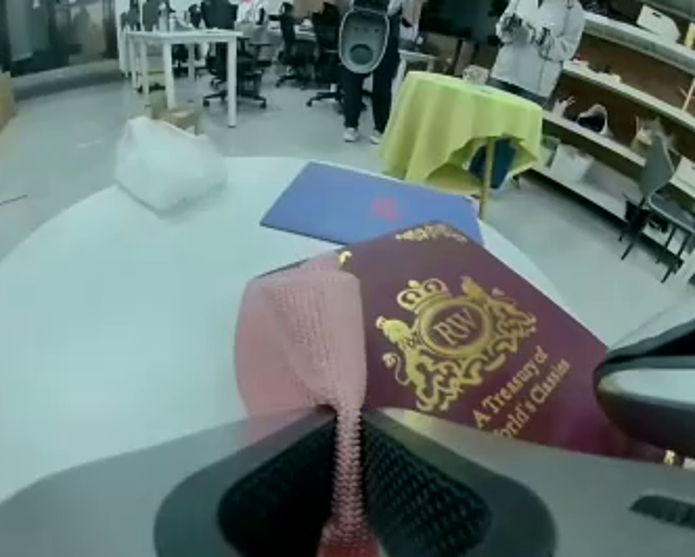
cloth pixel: (308, 336)
